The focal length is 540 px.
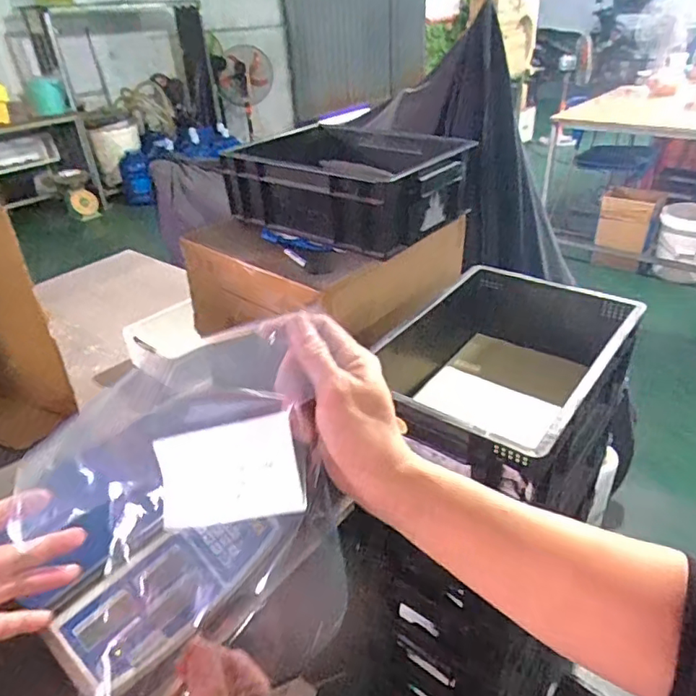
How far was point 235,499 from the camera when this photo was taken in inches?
13.38

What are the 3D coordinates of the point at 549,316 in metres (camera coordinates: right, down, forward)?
(0.309, -0.048, 0.833)

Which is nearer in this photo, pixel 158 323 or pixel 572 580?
pixel 572 580

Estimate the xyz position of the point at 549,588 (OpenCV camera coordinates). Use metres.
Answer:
(0.114, 0.136, 0.306)

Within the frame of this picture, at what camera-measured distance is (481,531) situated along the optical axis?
1.034 feet

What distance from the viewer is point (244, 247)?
83.4cm

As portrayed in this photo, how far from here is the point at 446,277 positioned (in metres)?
0.896

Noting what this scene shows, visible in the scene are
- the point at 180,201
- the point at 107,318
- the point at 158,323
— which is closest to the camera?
the point at 158,323

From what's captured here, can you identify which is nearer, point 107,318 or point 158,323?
point 158,323

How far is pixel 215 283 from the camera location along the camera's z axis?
84.9 cm

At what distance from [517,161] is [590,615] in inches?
39.97

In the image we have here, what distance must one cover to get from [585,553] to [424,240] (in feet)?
1.937

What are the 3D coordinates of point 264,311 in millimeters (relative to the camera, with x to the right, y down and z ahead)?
(-120, -53, 782)

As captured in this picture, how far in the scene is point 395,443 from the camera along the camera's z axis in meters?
0.322

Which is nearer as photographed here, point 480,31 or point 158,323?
point 480,31

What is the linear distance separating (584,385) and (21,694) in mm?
668

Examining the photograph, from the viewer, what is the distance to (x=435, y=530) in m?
0.321

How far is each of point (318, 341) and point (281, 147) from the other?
750 millimetres

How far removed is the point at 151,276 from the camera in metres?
1.476

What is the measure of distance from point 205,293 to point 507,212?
634 millimetres

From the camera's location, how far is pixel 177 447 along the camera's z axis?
368 millimetres

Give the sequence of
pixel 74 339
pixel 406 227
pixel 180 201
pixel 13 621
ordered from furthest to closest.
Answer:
pixel 180 201 → pixel 74 339 → pixel 406 227 → pixel 13 621

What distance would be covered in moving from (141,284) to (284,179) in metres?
0.820
